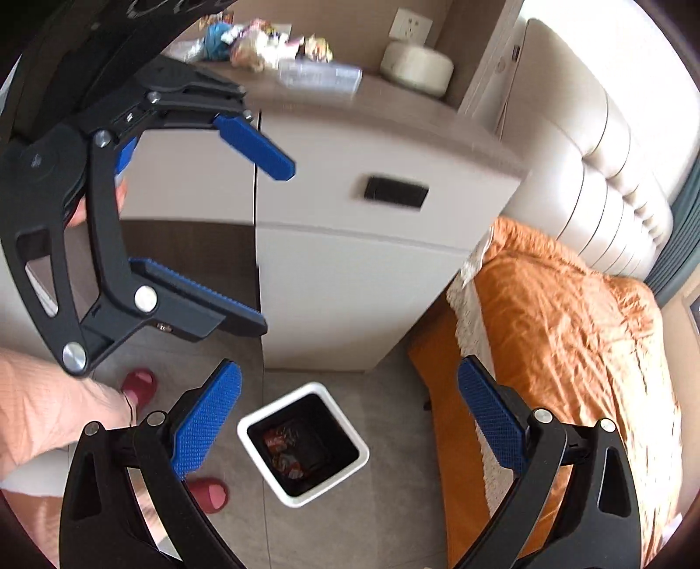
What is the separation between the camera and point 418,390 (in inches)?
34.94

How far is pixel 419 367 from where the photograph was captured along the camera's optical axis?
0.779 m

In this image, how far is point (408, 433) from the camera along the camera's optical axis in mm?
785

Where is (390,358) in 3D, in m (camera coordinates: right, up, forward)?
(0.147, -0.258, 0.942)

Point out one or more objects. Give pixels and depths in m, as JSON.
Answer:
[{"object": "white case", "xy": [416, 65], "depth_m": 0.343}, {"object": "dark drawer handle", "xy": [396, 192], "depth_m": 0.297}]

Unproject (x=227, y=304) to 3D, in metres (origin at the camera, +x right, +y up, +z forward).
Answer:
(-0.040, -0.006, 0.082)

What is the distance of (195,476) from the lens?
53.5 cm

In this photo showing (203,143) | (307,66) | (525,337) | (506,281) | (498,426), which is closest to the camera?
(498,426)

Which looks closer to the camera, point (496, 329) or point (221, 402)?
point (221, 402)

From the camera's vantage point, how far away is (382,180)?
0.283 metres

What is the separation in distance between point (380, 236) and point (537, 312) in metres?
0.427

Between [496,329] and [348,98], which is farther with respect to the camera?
[496,329]

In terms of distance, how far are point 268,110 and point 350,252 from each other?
0.225 meters

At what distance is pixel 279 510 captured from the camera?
0.545 m

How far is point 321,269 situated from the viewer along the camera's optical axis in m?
0.403

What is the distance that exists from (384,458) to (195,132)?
0.903 metres

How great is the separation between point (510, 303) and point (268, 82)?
590 millimetres

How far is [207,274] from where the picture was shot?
0.947 meters
